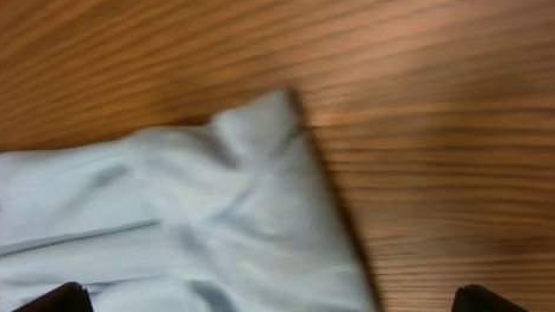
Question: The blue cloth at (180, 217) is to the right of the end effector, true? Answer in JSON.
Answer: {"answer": false}

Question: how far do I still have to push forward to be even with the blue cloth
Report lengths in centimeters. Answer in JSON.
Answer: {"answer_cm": 16.0}

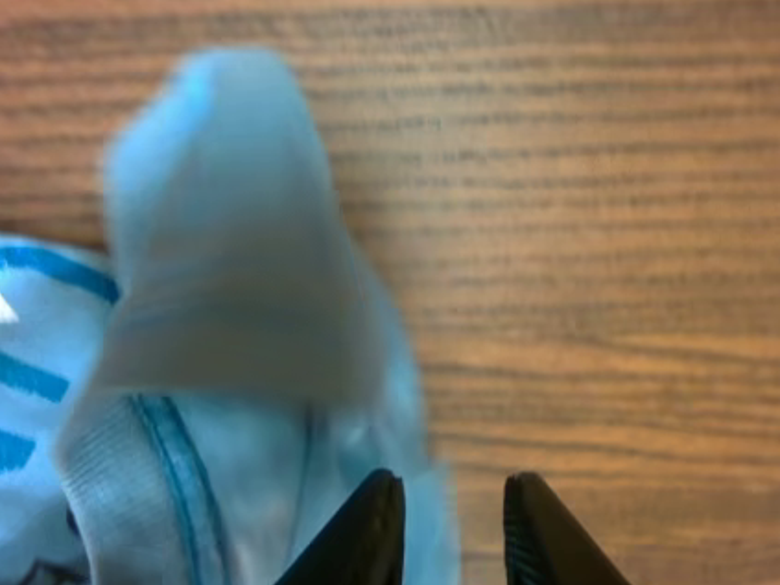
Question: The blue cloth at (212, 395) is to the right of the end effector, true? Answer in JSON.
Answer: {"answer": false}

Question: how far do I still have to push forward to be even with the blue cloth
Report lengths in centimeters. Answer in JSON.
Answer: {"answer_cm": 6.1}

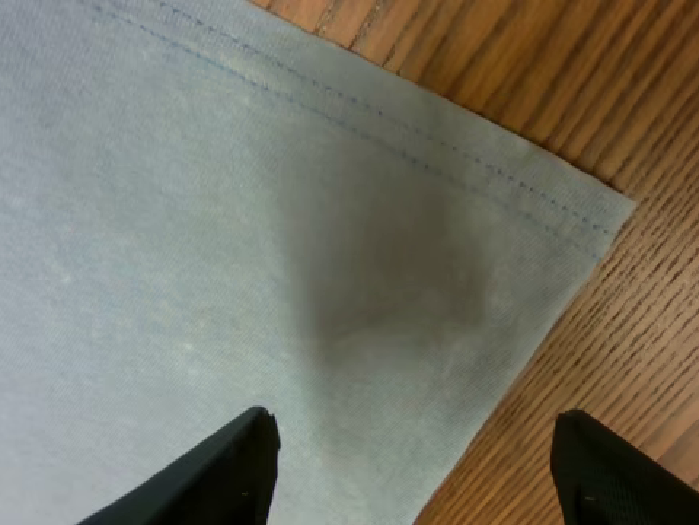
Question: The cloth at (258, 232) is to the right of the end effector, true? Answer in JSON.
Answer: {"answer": false}

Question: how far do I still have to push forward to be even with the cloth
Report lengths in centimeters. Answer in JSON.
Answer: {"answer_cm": 4.0}

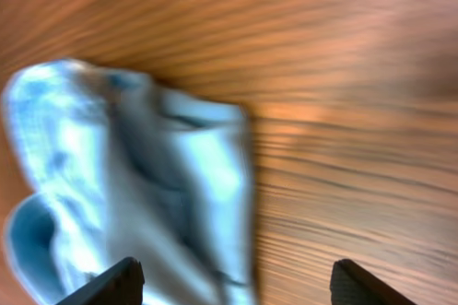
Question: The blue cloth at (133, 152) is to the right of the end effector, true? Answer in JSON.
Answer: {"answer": false}

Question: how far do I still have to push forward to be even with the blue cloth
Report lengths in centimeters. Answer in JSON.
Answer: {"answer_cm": 9.3}

